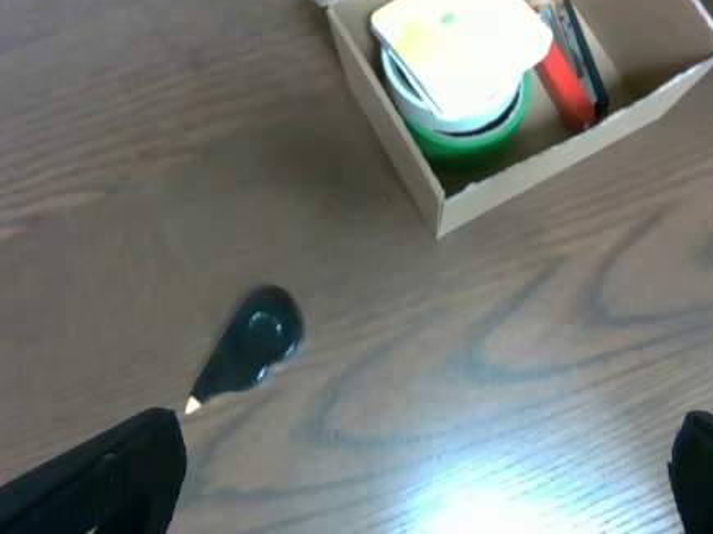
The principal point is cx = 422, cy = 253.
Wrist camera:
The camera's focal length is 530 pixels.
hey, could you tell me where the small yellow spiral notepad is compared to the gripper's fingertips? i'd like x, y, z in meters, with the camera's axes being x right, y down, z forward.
[0.025, -0.158, 0.210]
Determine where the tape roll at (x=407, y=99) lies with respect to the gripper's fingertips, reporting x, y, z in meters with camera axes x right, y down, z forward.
[-0.008, -0.123, 0.213]
